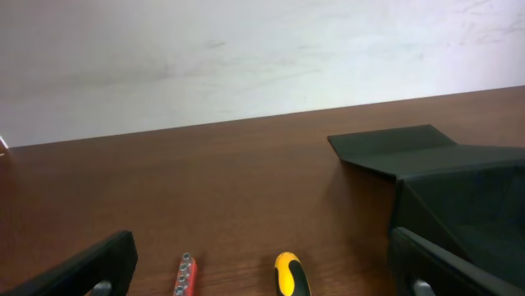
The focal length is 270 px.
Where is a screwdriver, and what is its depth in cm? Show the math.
Pixel: (287, 283)
Edge pixels: (275, 276), (304, 273)
Apparent size = √((304 − 275)² + (276 − 273)²) = 29 px
True size ≈ 2.7 cm
Distance = focal length × true size ÷ apparent size = 270 × 2.7 ÷ 29 = 25.1 cm
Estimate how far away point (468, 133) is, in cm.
48.7
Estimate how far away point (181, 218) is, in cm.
36.2
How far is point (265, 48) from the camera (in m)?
0.57
